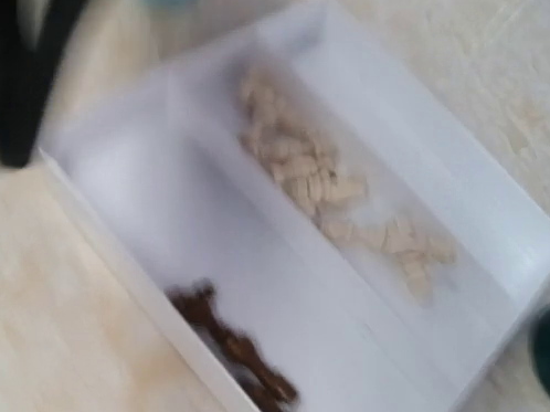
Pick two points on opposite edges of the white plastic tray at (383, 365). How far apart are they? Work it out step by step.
True span ≈ 27.8 cm
Edges: (158, 69), (464, 397)
Span in pixels = √((464 - 158)² + (397 - 69)²) = 449 px
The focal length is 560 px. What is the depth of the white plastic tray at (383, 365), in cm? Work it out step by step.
Distance = focal length · true span / span in pixels = 560 · 27.8 / 449 = 34.7 cm
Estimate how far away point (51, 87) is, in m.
0.12
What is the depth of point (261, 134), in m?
0.38
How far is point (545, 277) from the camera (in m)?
0.36
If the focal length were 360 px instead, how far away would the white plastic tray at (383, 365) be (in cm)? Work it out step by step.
Distance = focal length · true span / span in pixels = 360 · 27.8 / 449 = 22.3 cm
